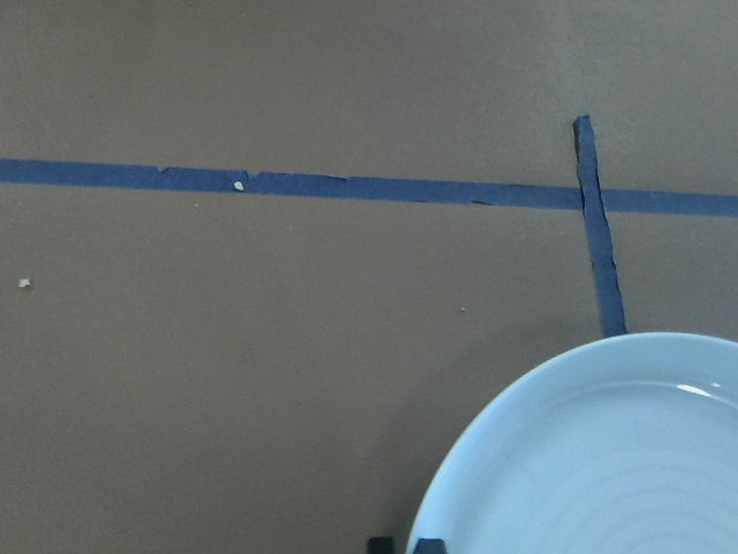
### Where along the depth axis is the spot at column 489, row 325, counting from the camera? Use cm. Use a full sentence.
The range from the camera to the spot at column 489, row 325 is 19.4 cm.

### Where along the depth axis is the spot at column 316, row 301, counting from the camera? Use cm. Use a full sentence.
The range from the camera to the spot at column 316, row 301 is 19.1 cm.

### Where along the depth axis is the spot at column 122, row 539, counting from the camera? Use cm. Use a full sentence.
The range from the camera to the spot at column 122, row 539 is 16.0 cm.

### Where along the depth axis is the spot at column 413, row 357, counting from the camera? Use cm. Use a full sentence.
The range from the camera to the spot at column 413, row 357 is 18.7 cm.

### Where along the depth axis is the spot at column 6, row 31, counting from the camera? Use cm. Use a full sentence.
The range from the camera to the spot at column 6, row 31 is 21.6 cm.

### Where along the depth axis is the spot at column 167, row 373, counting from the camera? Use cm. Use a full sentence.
The range from the camera to the spot at column 167, row 373 is 17.7 cm.

